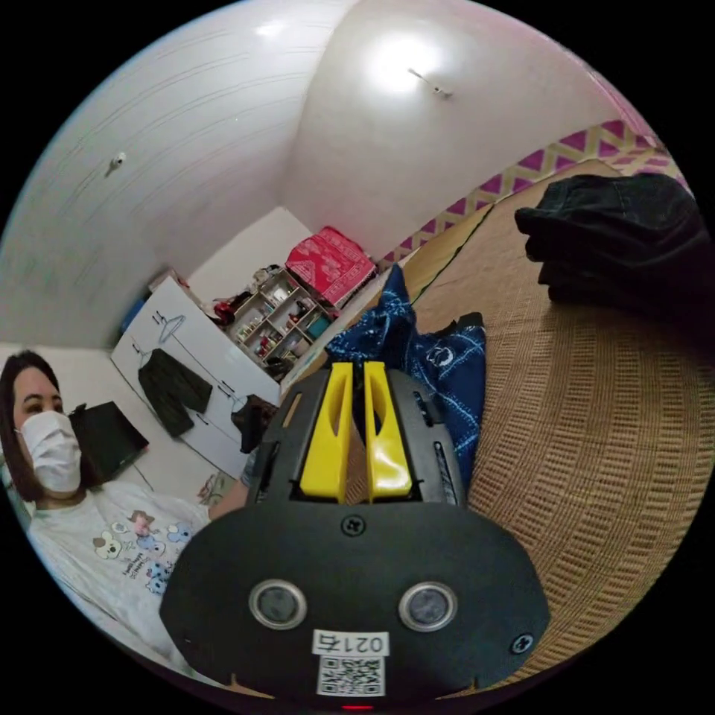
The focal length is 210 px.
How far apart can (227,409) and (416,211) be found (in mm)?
3141

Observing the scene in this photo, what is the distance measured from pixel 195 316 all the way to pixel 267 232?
6.503ft

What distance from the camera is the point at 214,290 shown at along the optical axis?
108.75 inches

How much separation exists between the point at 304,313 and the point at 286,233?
61.57 inches

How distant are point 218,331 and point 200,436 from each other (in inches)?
52.81

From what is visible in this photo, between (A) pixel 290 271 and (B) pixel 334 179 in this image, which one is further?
(A) pixel 290 271

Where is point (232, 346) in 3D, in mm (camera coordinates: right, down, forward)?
(-1508, -183, 2218)

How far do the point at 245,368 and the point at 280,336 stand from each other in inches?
32.27

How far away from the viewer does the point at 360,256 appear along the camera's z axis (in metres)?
2.892

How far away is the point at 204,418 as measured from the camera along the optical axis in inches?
84.25

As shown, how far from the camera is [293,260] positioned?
2.793 metres

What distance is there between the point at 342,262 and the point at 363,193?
1031 mm

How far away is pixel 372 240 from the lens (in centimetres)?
265.2

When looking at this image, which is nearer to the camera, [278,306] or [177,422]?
[177,422]

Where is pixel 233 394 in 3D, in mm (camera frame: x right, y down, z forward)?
(-1523, 387, 2260)

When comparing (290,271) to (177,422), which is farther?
(290,271)

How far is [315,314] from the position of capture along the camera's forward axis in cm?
311.7

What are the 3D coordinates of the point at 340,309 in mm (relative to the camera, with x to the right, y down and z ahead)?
(-270, -748, 2925)

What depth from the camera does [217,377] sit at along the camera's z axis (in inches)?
85.52

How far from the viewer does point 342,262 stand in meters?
2.863

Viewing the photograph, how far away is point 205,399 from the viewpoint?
2096 mm
